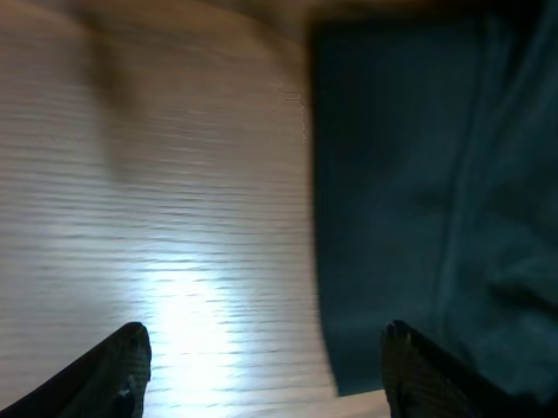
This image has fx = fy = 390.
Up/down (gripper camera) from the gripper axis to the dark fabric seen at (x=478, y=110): up
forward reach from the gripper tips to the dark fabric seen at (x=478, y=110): 11.4 centimeters
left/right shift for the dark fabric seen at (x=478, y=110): right by 10.2 centimeters
